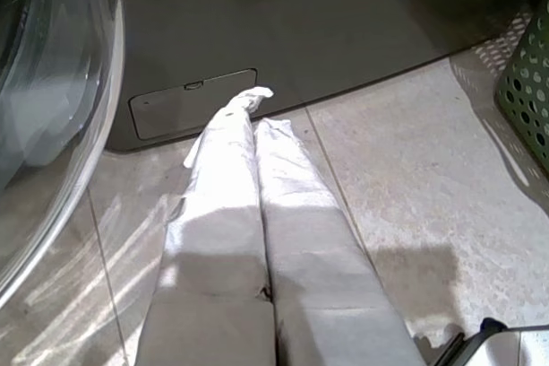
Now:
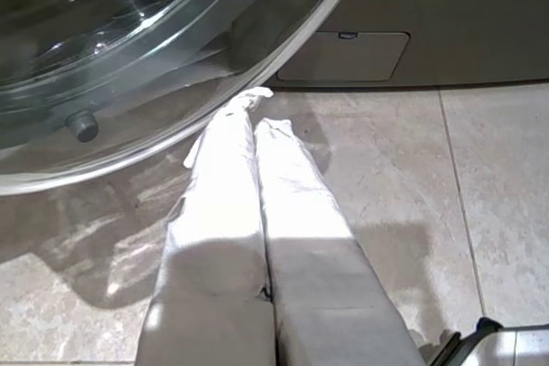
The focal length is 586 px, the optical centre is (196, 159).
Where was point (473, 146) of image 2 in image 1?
[350, 156]
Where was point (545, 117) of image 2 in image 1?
[411, 107]
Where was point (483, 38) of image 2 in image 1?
[328, 53]
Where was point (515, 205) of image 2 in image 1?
[402, 205]
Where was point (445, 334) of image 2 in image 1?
hidden
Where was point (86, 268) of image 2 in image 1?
out of view
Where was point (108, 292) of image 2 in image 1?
out of view
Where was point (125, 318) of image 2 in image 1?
out of view
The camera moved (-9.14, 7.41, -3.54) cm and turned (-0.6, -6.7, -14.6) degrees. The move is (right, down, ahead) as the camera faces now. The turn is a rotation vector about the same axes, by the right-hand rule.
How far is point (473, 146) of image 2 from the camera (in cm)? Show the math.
Match in image 1: (350, 156)
Lens distortion: small
Corrected for the turn = (350, 156) rotated by (0.6, 6.7, 14.6) degrees = (421, 199)
Parallax in y = 199 - 146 = 53 px
Pixels from centre = 199 - 159 = 40 px
Depth = (focal length * move down - pixels from centre * move ahead) / parallax = (586 * 7.41 - 40 * (-3.54)) / 53 = (4342.26 - (-141.6)) / 53 = 4483.86 / 53 = 84.6 cm
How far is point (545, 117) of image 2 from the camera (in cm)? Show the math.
Match in image 1: (411, 107)
Lens distortion: small
Corrected for the turn = (411, 107) rotated by (0.6, 6.7, 14.6) degrees = (500, 166)
Parallax in y = 166 - 117 = 49 px
Pixels from centre = 166 - 159 = 7 px
Depth = (focal length * move down - pixels from centre * move ahead) / parallax = (586 * 7.41 - 7 * (-3.54)) / 49 = (4342.26 - (-24.78)) / 49 = 4367.04 / 49 = 89.1 cm
